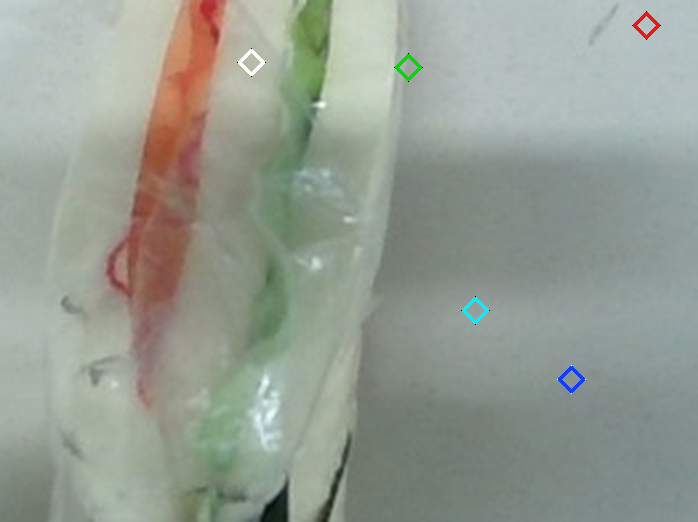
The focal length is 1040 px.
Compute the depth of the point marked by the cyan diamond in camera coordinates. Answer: About 23.1 cm.
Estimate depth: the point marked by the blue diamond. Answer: 23.8 cm from the camera.
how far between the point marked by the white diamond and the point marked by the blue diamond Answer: They're about 12.1 cm apart.
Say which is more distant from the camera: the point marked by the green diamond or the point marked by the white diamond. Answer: The point marked by the green diamond lies farther out.
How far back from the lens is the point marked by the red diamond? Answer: Looks like 22.4 cm.
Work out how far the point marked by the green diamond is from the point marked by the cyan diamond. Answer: The distance is about 5.5 cm.
